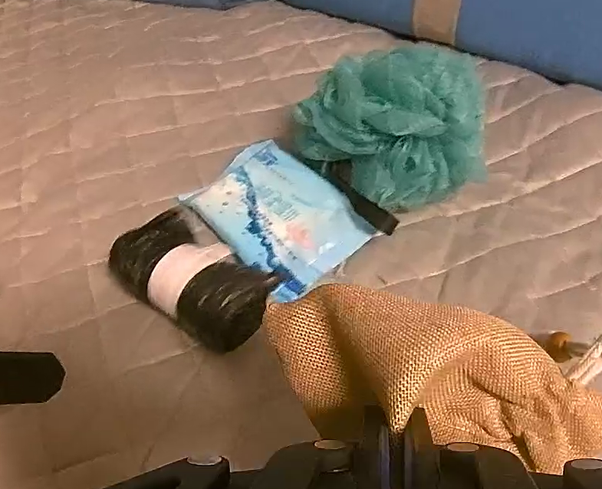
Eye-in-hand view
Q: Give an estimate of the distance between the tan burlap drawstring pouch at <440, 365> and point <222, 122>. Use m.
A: about 0.342 m
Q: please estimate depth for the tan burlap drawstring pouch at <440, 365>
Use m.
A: about 0.131 m
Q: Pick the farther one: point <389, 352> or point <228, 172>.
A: point <228, 172>
